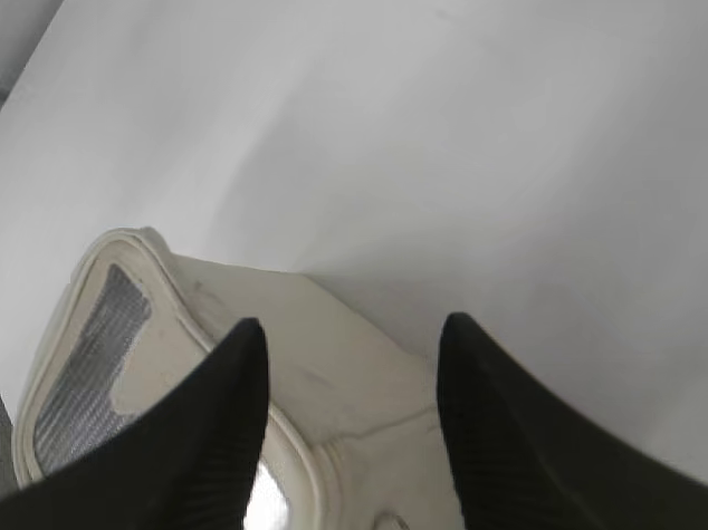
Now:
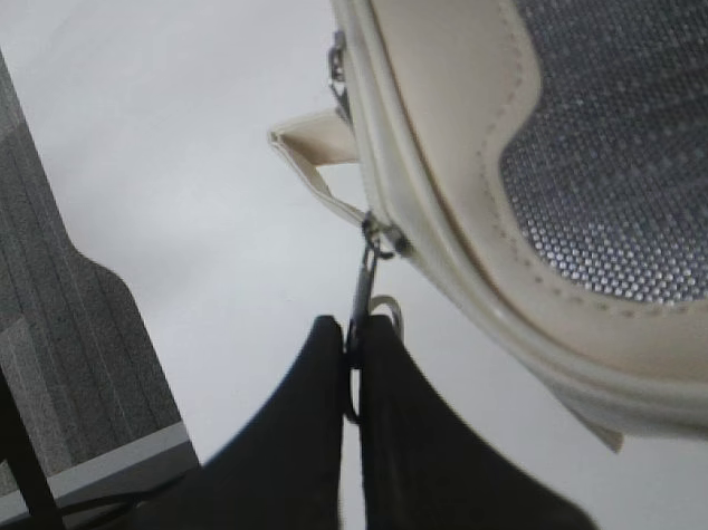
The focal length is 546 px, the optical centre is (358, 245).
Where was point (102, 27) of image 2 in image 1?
[28, 366]
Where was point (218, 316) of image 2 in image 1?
out of view
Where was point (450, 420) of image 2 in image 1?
on the gripper
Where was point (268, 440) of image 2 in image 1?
on the gripper
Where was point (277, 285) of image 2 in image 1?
out of view
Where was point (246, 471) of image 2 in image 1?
on the gripper
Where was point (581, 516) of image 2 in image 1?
on the gripper
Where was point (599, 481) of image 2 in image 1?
out of view
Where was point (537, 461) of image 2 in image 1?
out of view
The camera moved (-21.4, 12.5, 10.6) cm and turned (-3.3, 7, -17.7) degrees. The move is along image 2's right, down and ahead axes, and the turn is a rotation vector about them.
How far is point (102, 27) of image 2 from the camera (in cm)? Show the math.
Match in image 1: (28, 366)
Lens distortion: small
With the camera's turn undone = (28, 366) rotated by (3.3, -7, 17.7) degrees = (-87, 218)
Shift in y = 218 - 27 = 191 px
Pixels from centre = 218 - 245 = -27 px
Depth = (focal length * move down - pixels from centre * move ahead) / shift = (546 * 12.5 - (-27) * 10.6) / 191 = (6825 - (-286.2)) / 191 = 7111.2 / 191 = 37.2 cm
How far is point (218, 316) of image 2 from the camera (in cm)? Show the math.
Match in image 1: out of view, so can't triangulate
Depth: about 26.9 cm
